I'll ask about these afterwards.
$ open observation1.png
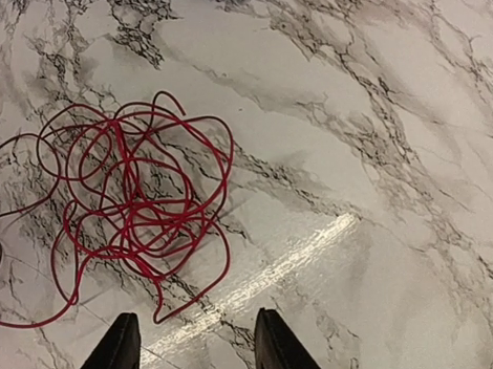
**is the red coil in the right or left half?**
left

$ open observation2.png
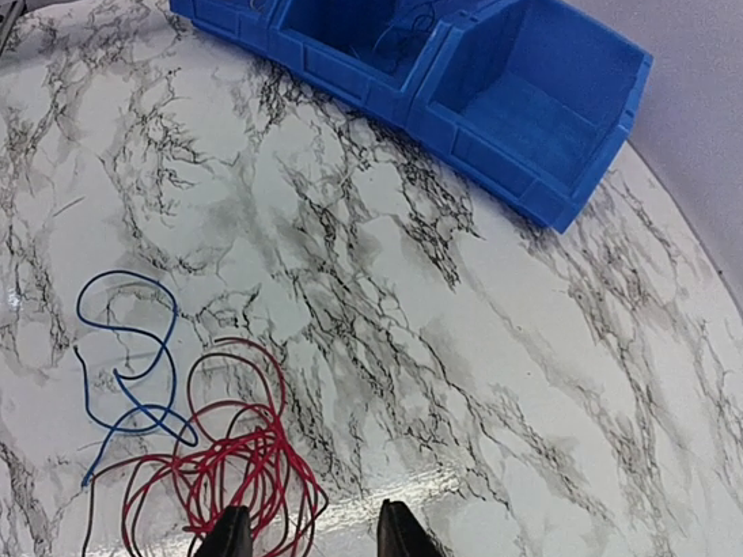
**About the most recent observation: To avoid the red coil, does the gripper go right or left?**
right

